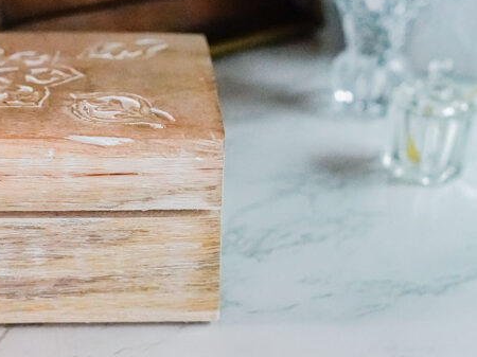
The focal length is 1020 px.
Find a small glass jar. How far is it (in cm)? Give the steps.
Position in the image: (429, 126)
Edge pixels: (416, 182), (446, 60)
Span in pixels = √((446 - 416)² + (182 - 60)²) = 126 px
Actual span ≈ 7.8 cm
Depth = focal length × actual span / span in pixels = 1020 × 7.8 / 126 = 63.1 cm
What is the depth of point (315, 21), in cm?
84.9
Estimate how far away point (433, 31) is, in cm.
76.9
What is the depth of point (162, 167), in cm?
49.7
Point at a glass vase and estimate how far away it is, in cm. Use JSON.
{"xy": [374, 50], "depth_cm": 72.2}
